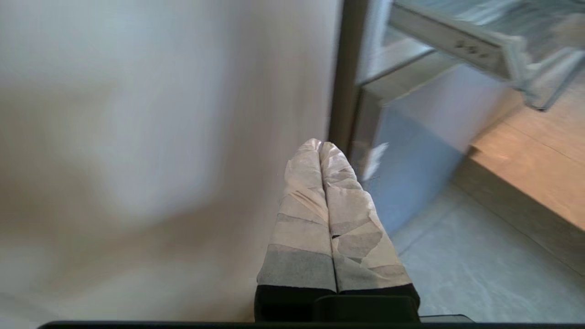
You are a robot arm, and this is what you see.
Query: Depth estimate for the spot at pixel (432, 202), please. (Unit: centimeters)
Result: It's 124.7 cm away.
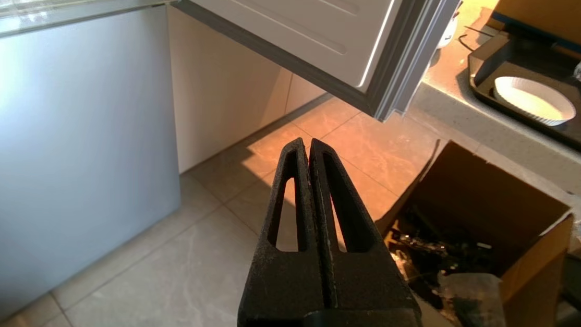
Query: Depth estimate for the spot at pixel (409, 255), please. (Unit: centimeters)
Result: It's 121.2 cm away.
